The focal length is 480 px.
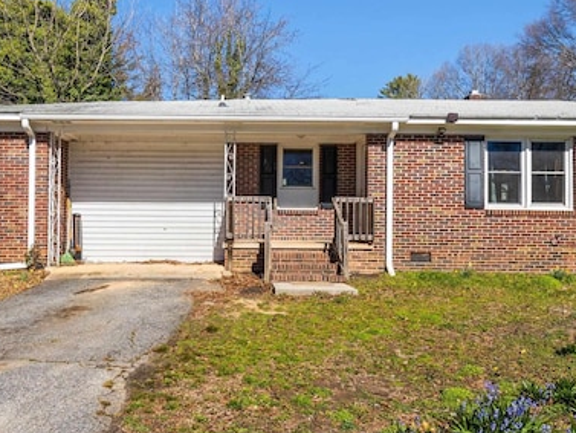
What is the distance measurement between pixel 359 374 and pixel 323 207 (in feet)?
22.6

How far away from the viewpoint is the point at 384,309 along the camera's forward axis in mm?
6852

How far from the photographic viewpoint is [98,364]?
15.7 ft

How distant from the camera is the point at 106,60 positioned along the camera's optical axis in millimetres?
20643

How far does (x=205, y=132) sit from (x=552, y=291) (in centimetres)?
694

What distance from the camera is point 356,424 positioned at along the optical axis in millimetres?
3516

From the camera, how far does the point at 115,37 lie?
2063 centimetres

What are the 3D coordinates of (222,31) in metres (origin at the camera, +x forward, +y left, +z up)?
(23.17, 3.22, 9.10)

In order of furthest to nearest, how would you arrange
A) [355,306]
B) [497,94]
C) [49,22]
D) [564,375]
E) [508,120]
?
[497,94] > [49,22] > [508,120] > [355,306] > [564,375]

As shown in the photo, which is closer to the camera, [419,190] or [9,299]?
[9,299]

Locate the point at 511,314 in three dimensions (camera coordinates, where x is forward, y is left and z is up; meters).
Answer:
(6.65, -3.04, -1.31)

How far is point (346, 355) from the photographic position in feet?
16.3

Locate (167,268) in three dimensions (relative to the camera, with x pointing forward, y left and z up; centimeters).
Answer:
(995, 244, -102)

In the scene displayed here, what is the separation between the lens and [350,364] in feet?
15.4

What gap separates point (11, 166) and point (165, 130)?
2.96 m

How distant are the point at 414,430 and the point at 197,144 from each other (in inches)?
337

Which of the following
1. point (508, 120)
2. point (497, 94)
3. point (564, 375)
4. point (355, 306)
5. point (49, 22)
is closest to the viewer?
point (564, 375)

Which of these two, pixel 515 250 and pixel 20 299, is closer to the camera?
pixel 20 299

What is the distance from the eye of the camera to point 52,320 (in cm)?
630

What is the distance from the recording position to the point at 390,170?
9.25 m

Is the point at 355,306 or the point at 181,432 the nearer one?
the point at 181,432

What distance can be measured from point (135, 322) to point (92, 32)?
17.5 m

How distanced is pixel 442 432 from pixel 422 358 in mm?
1524
